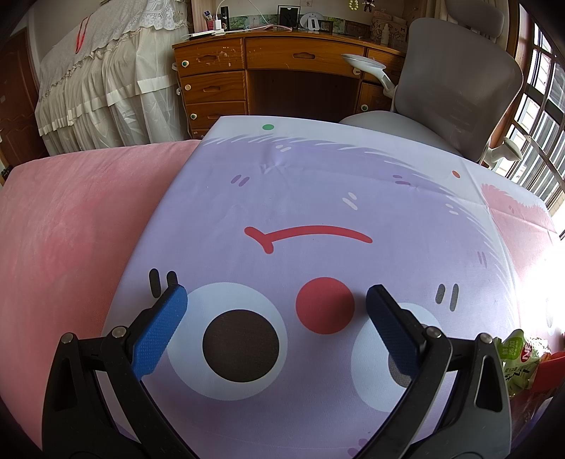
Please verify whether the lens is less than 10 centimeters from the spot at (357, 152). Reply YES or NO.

NO

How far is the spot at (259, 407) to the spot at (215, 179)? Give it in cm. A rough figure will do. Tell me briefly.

19 centimeters

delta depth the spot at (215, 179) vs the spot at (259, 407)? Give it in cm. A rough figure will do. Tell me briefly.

By about 11 centimeters.

